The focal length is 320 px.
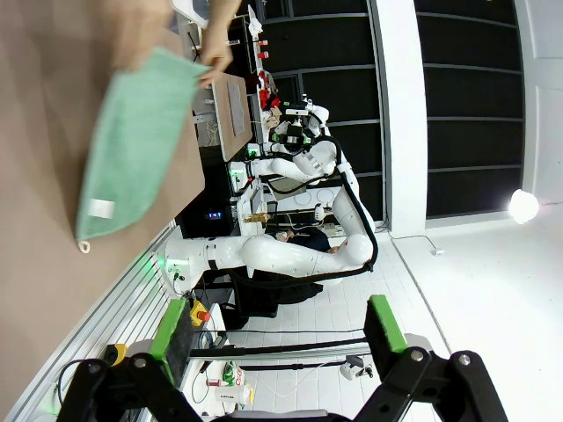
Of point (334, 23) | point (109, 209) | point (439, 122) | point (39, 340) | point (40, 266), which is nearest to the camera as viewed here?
point (39, 340)

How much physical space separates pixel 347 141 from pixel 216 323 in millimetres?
4248

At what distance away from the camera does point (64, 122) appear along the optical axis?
0.443 meters

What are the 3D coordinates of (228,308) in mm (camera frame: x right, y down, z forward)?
(-567, 1005, 3397)

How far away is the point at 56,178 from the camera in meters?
0.425

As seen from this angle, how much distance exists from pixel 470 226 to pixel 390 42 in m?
3.363

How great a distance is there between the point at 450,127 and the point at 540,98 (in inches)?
80.13

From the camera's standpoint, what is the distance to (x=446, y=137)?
15.724ft

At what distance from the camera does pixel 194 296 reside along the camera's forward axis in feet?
4.104

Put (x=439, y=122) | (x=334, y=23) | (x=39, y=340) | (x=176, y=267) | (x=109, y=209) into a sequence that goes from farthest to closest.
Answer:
(x=439, y=122) > (x=334, y=23) > (x=176, y=267) > (x=109, y=209) > (x=39, y=340)

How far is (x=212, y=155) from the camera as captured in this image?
103.41 inches

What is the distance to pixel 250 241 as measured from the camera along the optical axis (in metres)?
1.048

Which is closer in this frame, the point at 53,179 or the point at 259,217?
the point at 53,179

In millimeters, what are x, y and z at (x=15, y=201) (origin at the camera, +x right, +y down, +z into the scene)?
(-366, -22, 332)

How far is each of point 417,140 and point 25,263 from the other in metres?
5.198

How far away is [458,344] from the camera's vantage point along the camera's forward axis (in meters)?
2.682

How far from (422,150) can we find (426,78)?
1.212 metres

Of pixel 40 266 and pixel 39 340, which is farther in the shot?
pixel 40 266

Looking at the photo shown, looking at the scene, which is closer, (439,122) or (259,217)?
(259,217)

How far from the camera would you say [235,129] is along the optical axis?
2.359 m

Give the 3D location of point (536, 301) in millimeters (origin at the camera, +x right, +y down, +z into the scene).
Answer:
(3085, 1019, 2839)

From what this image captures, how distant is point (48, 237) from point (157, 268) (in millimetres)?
638

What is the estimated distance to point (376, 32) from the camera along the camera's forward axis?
14.024 feet
